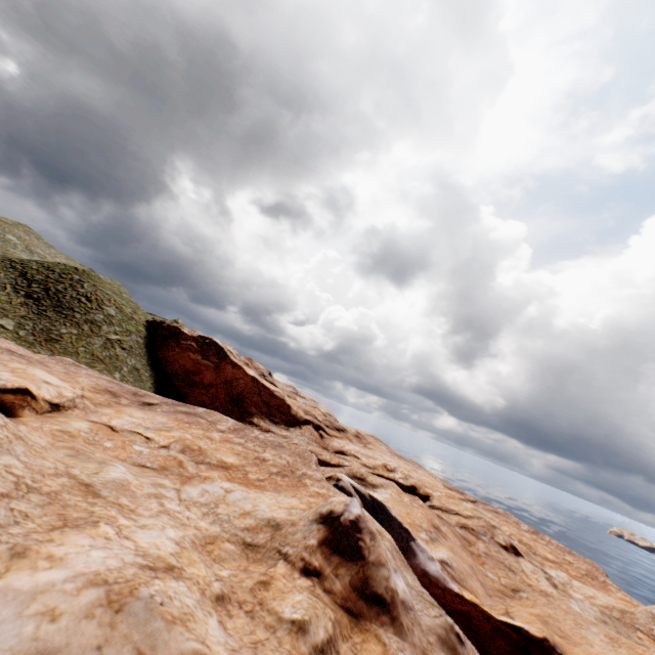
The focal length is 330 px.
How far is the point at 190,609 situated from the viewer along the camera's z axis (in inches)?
347

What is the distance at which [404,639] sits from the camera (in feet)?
39.3

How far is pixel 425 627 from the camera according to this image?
13211 millimetres

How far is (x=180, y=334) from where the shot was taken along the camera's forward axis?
44.2 metres

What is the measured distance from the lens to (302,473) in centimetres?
2300

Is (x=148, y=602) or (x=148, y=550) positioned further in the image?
(x=148, y=550)

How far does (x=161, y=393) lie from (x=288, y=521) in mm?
27115

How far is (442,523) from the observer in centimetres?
2630

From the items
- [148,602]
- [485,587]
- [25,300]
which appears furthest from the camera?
[25,300]

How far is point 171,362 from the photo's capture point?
41625 mm

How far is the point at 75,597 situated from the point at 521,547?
169 feet

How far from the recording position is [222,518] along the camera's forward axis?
15.5 metres

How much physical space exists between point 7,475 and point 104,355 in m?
27.1

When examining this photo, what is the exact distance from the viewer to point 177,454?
66.2 feet

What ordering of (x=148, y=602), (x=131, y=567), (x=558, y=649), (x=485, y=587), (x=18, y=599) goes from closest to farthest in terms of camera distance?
(x=18, y=599)
(x=148, y=602)
(x=131, y=567)
(x=558, y=649)
(x=485, y=587)

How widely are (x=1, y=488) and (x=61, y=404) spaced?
1228 cm

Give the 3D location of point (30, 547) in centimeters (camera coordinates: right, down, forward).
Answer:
(-736, 544, 811)

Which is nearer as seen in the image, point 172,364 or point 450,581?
point 450,581

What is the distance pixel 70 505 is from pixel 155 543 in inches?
125

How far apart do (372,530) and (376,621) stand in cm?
346

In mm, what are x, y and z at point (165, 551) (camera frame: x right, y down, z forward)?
(-5344, 7367, 10789)

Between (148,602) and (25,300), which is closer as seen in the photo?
(148,602)

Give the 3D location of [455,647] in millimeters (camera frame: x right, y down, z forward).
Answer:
(5203, 12955, 13266)
